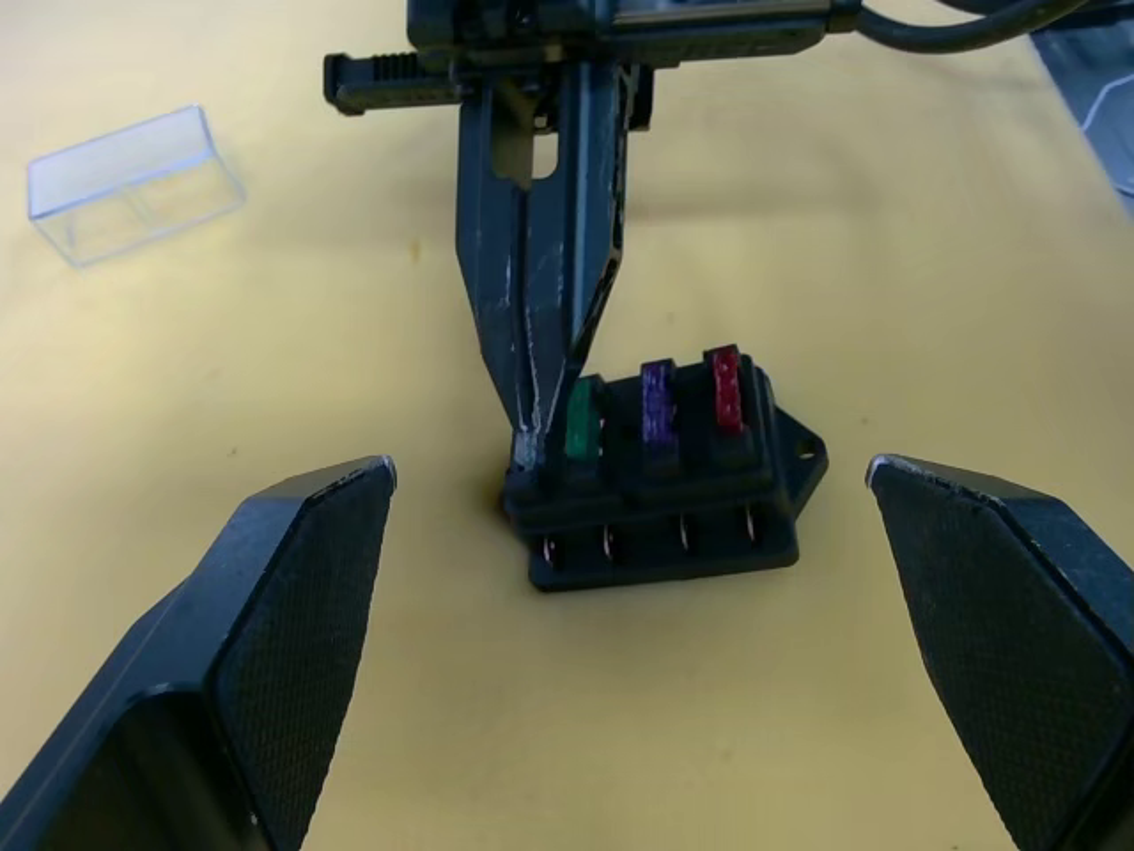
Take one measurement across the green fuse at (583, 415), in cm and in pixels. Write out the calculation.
Physical size: about 1.8 cm
Endpoints: (583, 378), (583, 460)
Size in the image = 460 - 378 = 82 px
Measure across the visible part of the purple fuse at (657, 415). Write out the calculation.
Physical size: about 1.9 cm
Endpoints: (655, 363), (659, 448)
Size in the image = sqrt((659 - 655)^2 + (448 - 363)^2) = 85 px
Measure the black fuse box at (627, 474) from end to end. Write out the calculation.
Physical size: about 7.9 cm
Endpoints: (503, 492), (824, 446)
Size in the image = sqrt((824 - 503)^2 + (492 - 446)^2) = 324 px
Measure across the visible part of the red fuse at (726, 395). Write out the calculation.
Physical size: about 1.9 cm
Endpoints: (724, 348), (729, 433)
Size in the image = sqrt((729 - 724)^2 + (433 - 348)^2) = 85 px
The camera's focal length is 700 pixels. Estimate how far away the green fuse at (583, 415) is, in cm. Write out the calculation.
Distance = focal length * physical size / size in the image = 700 * 1.8 / 82 = 15.4 cm
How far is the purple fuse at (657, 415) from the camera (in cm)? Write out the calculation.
Distance = focal length * physical size / size in the image = 700 * 1.9 / 85 = 15.6 cm
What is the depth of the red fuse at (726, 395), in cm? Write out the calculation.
Distance = focal length * physical size / size in the image = 700 * 1.9 / 85 = 15.6 cm
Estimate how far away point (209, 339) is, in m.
0.22
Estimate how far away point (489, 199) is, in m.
0.15
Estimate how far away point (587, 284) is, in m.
0.14
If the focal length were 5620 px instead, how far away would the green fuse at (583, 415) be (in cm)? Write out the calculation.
Distance = focal length * physical size / size in the image = 5620 * 1.8 / 82 = 123.4 cm
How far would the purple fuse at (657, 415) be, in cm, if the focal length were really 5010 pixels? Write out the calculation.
Distance = focal length * physical size / size in the image = 5010 * 1.9 / 85 = 112.0 cm
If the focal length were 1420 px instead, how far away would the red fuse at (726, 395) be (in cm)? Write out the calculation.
Distance = focal length * physical size / size in the image = 1420 * 1.9 / 85 = 31.7 cm
